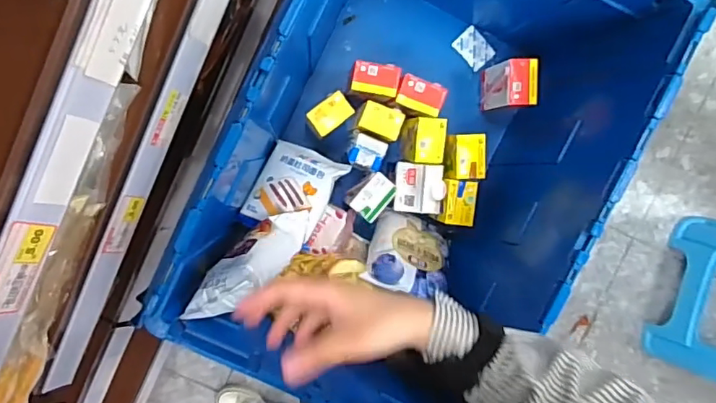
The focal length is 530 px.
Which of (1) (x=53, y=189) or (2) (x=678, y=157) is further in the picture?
(2) (x=678, y=157)

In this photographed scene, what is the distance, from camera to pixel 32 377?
0.529 meters

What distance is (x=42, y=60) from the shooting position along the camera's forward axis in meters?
0.312

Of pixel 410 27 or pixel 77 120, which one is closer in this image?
pixel 77 120

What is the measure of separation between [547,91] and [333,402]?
546mm

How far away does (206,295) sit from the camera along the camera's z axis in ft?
1.928

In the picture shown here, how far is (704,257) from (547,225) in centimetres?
75.7

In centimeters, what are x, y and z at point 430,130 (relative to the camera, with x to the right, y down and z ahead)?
(9.8, -9.9, 75.3)

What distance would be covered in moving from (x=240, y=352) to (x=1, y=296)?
0.965 ft

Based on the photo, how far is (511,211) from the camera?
0.823m

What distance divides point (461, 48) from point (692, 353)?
0.964 m

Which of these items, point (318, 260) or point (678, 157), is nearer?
point (318, 260)

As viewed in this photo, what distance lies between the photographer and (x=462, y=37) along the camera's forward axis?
851 millimetres

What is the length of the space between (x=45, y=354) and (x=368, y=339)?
35.8cm

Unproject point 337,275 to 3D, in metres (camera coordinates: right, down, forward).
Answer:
(-0.030, 0.103, 0.739)

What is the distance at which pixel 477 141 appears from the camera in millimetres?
766

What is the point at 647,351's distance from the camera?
1416mm

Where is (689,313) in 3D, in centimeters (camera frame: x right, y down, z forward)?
(77.0, 26.1, 132.2)

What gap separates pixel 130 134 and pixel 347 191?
1.231ft

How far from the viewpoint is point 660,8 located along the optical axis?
630mm

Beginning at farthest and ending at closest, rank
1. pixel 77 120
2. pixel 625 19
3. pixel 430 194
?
pixel 430 194
pixel 625 19
pixel 77 120

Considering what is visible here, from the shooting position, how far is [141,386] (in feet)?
3.597

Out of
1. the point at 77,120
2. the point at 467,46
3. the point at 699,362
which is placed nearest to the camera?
the point at 77,120
